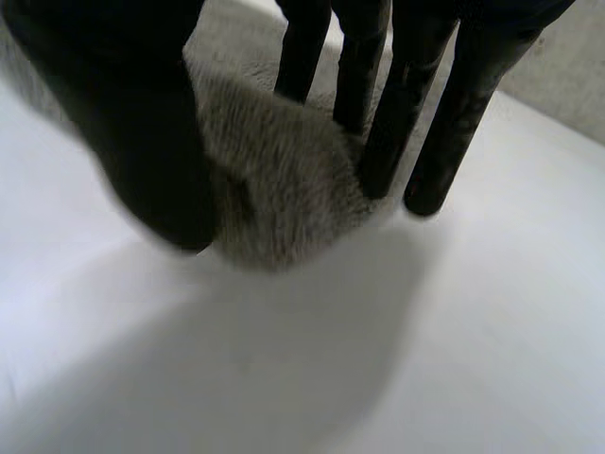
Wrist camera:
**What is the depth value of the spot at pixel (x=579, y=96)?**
50.7 centimetres

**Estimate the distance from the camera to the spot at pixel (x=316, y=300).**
26.2 centimetres

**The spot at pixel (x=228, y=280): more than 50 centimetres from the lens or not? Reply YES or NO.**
NO

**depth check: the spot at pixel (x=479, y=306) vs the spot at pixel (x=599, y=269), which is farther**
The spot at pixel (x=599, y=269)

